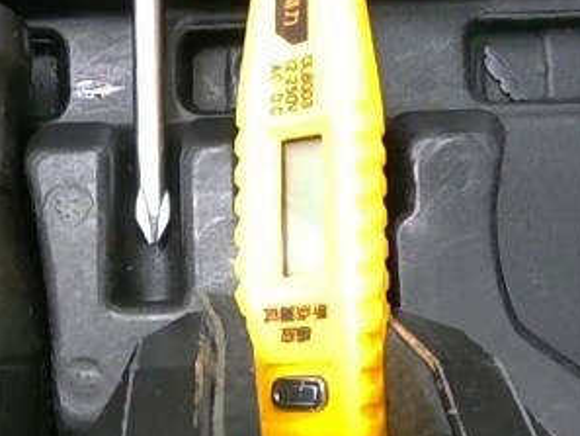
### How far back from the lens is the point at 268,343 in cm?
9.2 cm

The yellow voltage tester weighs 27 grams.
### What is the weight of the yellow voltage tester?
27 grams

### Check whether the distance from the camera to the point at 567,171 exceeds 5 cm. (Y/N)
Y

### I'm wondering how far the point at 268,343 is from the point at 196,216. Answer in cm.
2.3 cm

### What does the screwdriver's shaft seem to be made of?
shiny metal

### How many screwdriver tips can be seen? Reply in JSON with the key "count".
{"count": 1}

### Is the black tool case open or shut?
open

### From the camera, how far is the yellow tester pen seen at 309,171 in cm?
9.4 cm

